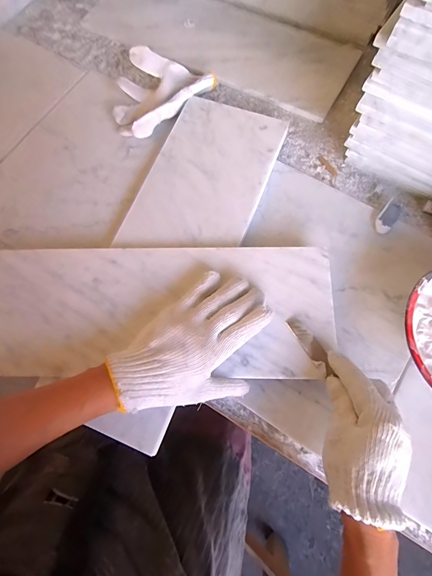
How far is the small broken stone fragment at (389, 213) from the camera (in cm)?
41.1
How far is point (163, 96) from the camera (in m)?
0.449
